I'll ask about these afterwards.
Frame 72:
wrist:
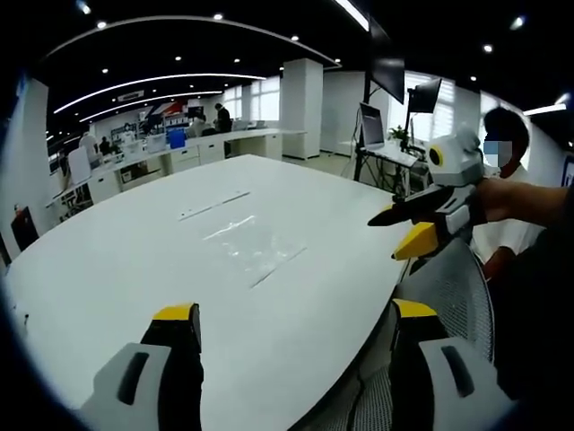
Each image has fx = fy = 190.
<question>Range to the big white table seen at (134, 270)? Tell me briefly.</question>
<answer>1.1 feet.</answer>
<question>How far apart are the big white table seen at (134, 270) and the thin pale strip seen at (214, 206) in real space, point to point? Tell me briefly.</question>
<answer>Roughly 1.2 feet.</answer>
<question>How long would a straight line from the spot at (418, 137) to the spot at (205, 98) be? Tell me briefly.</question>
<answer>23.1 feet</answer>
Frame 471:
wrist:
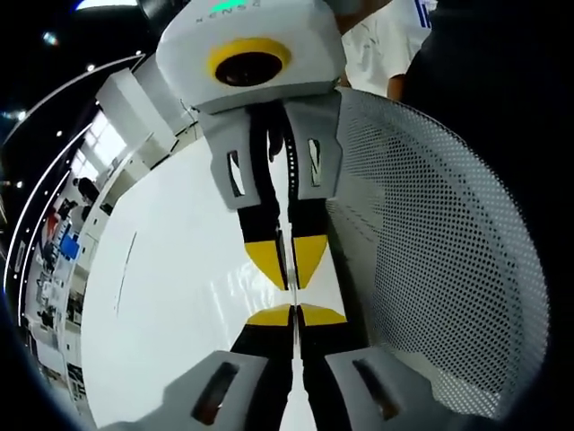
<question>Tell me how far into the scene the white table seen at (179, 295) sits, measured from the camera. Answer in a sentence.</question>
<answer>It's roughly 0.9 feet from the lens.</answer>
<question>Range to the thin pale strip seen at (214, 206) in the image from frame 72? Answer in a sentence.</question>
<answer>It's 2.1 feet away.</answer>
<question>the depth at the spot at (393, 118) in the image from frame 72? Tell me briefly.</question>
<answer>Depth: 12.3 feet.</answer>
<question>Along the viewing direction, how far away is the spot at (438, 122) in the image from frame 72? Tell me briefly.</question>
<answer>9.8 feet from the camera.</answer>
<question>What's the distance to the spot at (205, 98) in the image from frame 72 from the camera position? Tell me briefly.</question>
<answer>Approximately 18.4 feet.</answer>
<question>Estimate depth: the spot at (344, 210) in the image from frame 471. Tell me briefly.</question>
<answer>Somewhere near 0.8 feet.</answer>
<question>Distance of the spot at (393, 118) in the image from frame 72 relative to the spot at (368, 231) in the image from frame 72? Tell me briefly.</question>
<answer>Just about 15.2 feet.</answer>
